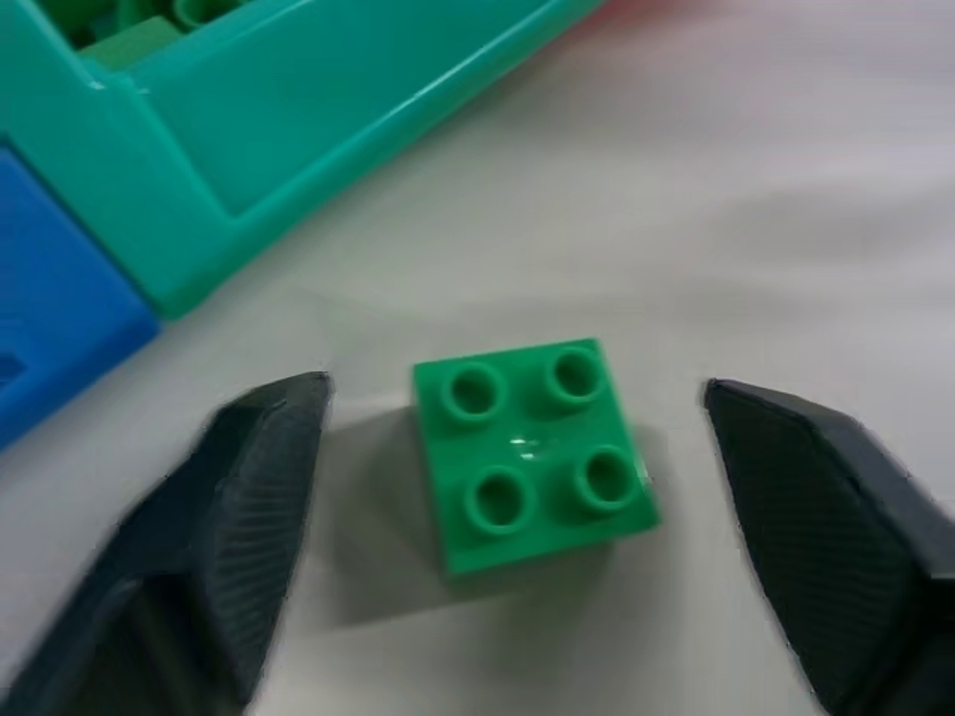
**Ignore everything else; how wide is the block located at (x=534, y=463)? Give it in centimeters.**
About 3.2 centimeters across.

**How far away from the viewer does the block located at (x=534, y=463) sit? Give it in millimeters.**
It's roughly 89 millimeters from the lens.

